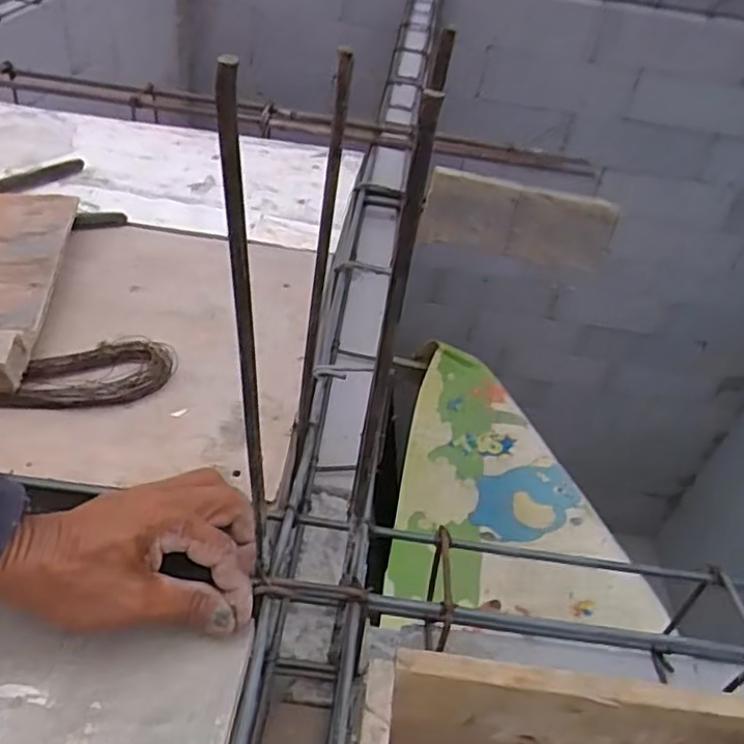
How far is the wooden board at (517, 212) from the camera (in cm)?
100.4
